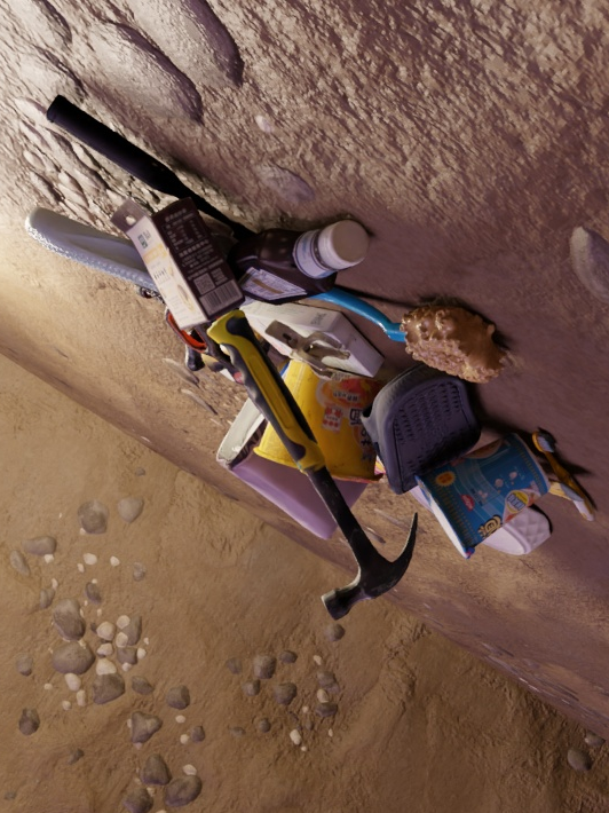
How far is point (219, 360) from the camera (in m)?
1.28
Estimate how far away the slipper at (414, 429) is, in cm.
104.5
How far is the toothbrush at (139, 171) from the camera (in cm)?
93.9
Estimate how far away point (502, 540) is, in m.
1.32
